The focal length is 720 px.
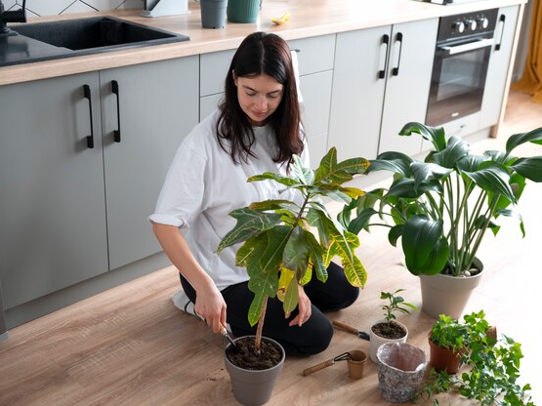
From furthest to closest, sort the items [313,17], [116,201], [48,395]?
1. [313,17]
2. [116,201]
3. [48,395]

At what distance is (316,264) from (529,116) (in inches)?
140

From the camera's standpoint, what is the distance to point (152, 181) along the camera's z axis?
2570mm

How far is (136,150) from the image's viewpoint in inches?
96.9

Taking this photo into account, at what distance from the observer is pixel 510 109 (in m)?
4.96

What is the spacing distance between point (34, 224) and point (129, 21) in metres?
0.95

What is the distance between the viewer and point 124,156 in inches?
95.8

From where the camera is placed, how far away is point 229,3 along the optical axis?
2935 millimetres

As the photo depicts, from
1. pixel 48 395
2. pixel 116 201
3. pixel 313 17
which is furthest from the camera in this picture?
pixel 313 17

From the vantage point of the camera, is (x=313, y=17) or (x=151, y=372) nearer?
(x=151, y=372)

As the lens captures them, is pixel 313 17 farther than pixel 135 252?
Yes

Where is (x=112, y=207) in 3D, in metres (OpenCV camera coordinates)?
(-0.54, 0.02, 2.46)

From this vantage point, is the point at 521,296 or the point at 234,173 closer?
the point at 234,173

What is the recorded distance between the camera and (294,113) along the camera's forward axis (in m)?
2.06

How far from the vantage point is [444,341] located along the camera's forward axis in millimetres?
2143

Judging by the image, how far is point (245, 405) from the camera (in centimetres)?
203

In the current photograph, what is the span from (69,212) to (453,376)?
51.5 inches

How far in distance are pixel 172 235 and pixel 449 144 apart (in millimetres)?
982

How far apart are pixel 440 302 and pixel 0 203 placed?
57.3 inches

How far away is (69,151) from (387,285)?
4.12ft

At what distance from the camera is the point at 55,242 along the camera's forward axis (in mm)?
2321

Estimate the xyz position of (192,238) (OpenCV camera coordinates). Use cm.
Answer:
(-24, 11, 223)

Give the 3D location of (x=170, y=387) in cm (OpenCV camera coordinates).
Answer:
(-29, 54, 210)
